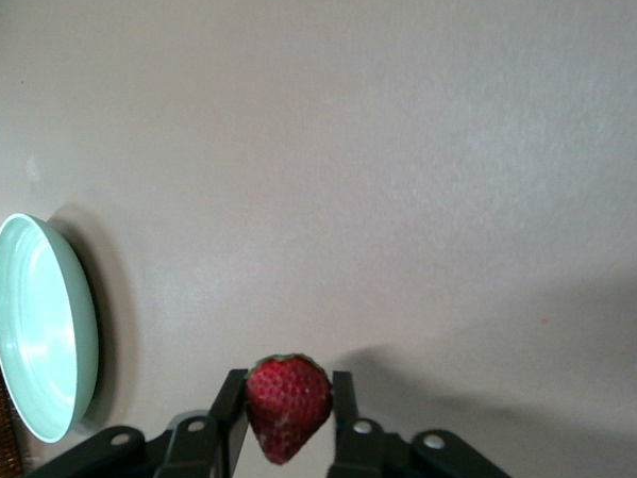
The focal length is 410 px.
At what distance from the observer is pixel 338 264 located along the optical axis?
0.594 feet

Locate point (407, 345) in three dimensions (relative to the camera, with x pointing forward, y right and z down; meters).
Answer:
(0.163, 0.036, 0.042)

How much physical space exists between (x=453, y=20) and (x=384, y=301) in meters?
0.107

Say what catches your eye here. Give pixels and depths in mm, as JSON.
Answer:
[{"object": "strawberry", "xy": [288, 406], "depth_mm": 133}]

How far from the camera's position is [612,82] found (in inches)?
4.67

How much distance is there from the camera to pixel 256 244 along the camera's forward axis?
8.32 inches

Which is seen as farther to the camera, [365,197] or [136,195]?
[136,195]

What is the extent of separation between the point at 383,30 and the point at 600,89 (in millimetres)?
80

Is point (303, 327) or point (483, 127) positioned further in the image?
point (303, 327)

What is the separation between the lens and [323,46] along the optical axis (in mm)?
179

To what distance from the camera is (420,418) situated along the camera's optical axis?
0.162m

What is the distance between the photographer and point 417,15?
0.501ft

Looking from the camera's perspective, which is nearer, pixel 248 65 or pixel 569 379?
pixel 569 379

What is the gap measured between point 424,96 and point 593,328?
0.316 feet

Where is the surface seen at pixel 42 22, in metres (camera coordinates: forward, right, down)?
(0.354, -0.238, -0.186)

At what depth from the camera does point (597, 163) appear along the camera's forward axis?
12.2 centimetres

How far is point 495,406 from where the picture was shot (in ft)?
0.472

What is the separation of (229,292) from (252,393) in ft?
0.314
